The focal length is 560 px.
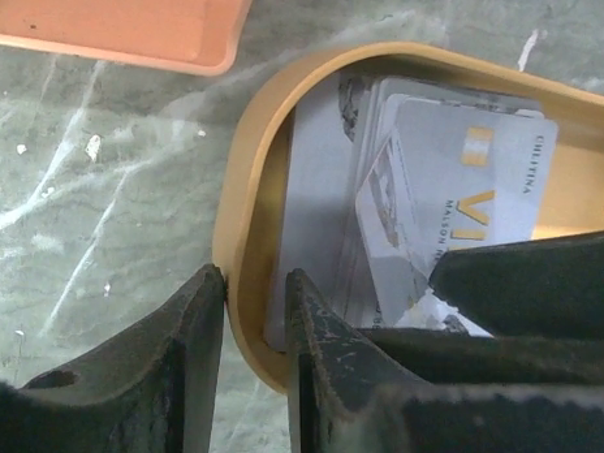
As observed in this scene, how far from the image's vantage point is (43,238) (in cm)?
16.6

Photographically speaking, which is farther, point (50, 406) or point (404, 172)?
point (404, 172)

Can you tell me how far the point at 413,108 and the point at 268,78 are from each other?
46 mm

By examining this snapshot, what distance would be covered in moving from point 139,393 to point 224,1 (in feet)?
0.332

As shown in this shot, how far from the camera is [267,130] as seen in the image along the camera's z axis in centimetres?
13.8

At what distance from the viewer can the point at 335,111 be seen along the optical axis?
15.9 cm

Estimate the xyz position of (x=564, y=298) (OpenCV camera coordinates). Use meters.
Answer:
(0.065, 0.018, 0.143)

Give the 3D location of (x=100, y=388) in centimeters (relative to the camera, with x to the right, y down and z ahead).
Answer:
(-2.5, 2.0, 6.9)

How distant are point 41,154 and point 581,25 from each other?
7.38 inches

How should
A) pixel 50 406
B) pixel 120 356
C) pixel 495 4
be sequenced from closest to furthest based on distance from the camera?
1. pixel 50 406
2. pixel 120 356
3. pixel 495 4

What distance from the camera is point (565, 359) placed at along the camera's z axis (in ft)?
0.296

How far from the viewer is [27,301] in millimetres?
170

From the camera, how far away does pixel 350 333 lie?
0.319 feet

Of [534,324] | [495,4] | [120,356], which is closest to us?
[120,356]

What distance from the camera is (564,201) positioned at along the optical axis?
0.699 feet

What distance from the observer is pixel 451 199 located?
166mm

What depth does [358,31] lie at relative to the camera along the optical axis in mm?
177

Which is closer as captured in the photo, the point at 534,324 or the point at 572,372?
the point at 572,372

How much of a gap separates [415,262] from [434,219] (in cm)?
1.4

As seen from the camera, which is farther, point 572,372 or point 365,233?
point 365,233

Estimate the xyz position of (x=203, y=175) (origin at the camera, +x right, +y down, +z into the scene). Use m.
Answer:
(-0.031, -0.016, 0.175)

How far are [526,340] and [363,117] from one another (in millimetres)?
82

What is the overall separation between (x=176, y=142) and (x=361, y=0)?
73mm
